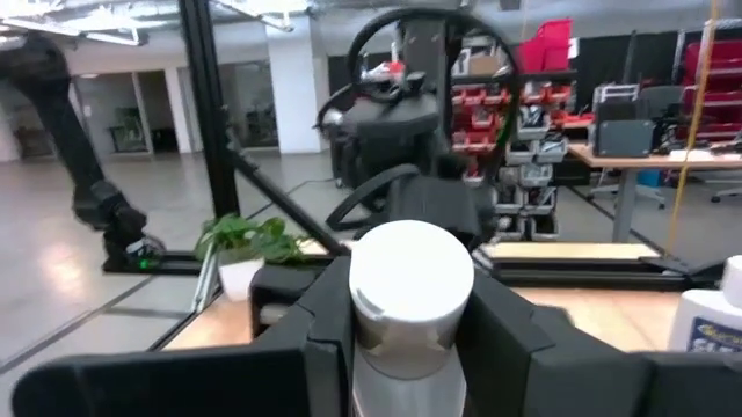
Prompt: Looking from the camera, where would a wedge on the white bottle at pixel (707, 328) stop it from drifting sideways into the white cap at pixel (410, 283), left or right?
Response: left

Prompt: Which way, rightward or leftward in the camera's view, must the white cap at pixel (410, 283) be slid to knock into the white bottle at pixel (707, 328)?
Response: rightward

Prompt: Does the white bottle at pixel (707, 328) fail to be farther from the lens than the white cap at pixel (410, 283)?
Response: no

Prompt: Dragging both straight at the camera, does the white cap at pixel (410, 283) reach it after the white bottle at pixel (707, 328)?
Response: no

